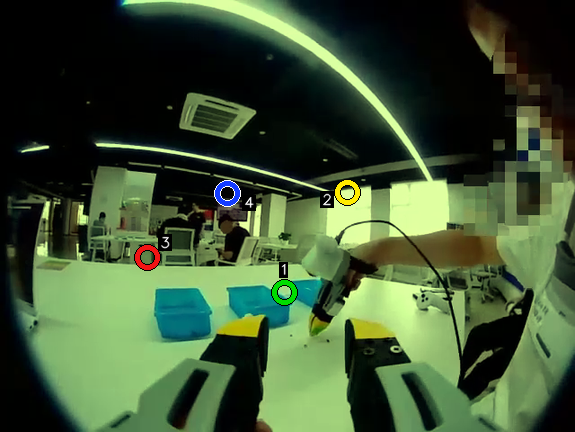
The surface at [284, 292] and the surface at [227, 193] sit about 17 feet from each other.
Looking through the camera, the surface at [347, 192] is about 16 feet away.
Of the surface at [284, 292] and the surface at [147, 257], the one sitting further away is the surface at [147, 257].
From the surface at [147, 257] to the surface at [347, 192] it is 15 feet.
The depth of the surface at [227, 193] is 17 feet.
